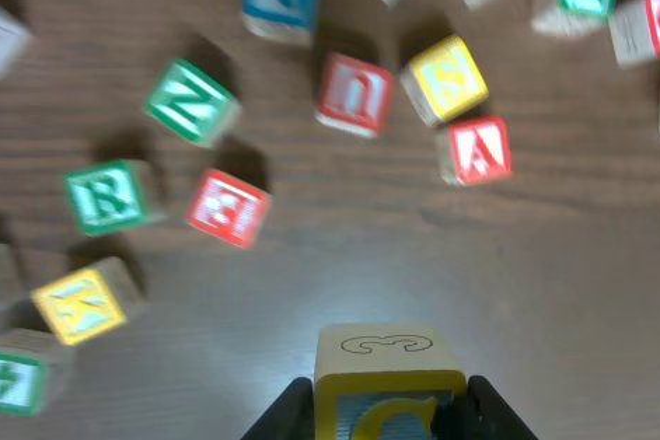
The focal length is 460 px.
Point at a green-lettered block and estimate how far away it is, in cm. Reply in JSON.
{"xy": [191, 104], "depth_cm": 20.9}
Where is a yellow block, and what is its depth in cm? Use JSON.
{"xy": [76, 301], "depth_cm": 21.5}
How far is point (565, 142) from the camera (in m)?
0.273
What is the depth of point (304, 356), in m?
0.269
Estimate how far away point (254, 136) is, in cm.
24.5
